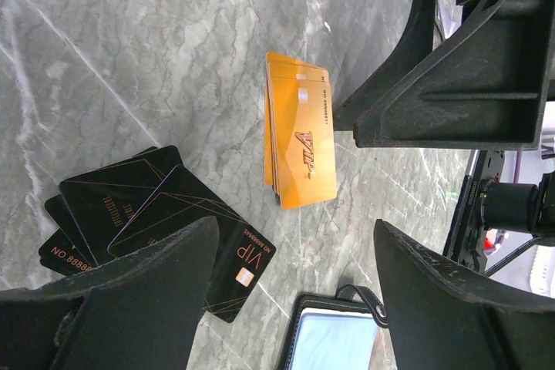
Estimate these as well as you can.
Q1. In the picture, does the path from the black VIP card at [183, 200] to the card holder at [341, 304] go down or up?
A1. Down

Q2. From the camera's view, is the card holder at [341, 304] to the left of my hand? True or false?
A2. False

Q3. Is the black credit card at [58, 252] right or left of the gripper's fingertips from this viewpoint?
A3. Left

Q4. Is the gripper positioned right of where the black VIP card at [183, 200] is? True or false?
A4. True

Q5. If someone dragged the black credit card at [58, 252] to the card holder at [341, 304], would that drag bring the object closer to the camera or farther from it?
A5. Farther

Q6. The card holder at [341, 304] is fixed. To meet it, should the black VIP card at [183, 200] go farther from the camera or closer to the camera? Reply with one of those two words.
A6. Farther

